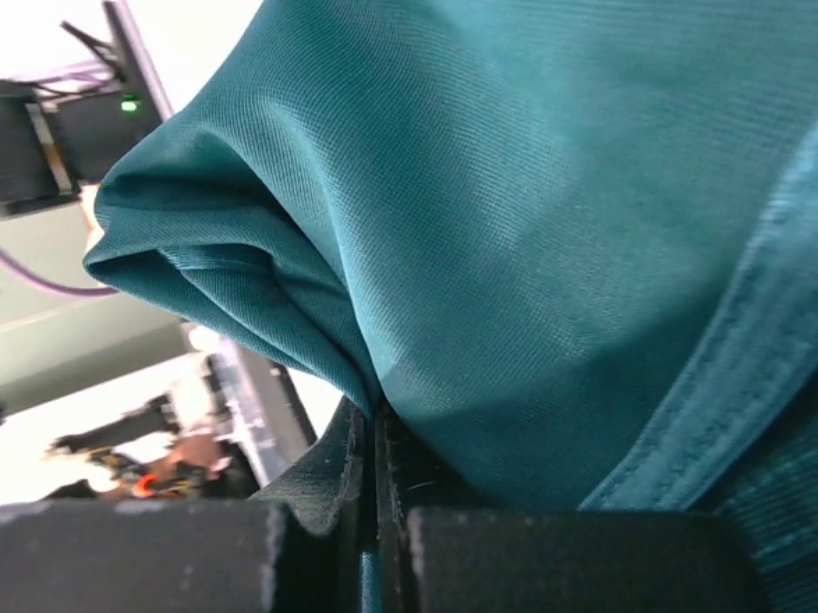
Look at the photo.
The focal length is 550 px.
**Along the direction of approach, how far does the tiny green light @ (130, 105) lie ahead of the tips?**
About 32.0 centimetres.

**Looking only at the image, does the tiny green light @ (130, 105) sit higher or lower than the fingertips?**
In the image, the tiny green light @ (130, 105) appears higher than the fingertips.

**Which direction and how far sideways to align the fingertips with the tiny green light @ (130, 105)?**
That's 18.3 centimetres left.

